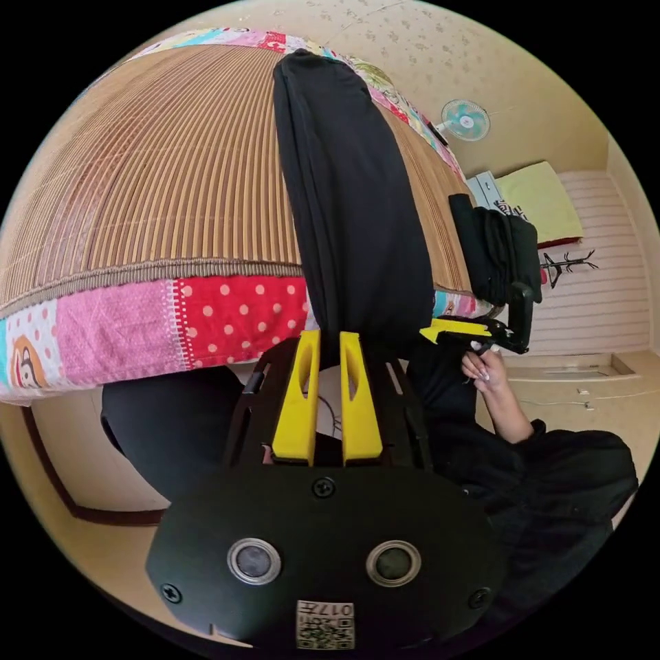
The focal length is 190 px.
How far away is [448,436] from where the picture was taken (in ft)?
1.285

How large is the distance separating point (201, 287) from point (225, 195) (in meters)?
0.111

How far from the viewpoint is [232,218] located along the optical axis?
0.167 m

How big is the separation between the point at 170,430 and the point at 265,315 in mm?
161

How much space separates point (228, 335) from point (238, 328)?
13 mm

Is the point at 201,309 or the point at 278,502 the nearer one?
the point at 278,502

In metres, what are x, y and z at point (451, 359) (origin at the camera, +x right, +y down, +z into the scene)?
(0.395, 0.071, 0.583)

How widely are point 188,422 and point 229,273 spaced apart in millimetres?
157

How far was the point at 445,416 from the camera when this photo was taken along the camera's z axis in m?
0.494

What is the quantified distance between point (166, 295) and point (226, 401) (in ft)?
0.460

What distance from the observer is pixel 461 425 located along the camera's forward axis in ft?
1.372

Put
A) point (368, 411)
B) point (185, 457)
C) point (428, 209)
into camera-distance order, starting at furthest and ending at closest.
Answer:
point (428, 209), point (185, 457), point (368, 411)

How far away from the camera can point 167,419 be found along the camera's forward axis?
0.147m

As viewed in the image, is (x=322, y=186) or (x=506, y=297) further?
(x=506, y=297)

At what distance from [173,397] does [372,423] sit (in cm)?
20.9

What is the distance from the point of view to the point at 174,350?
0.504 feet

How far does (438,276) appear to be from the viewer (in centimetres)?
44.6

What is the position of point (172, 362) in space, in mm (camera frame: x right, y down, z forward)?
(-163, 24, 156)

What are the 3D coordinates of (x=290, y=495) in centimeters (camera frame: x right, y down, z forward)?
(-1.2, 4.4, 4.4)

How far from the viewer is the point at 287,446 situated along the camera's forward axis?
62 millimetres

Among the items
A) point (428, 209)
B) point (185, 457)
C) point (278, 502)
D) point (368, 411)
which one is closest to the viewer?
point (278, 502)

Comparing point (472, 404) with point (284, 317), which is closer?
point (284, 317)

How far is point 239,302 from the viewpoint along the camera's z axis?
0.591 feet
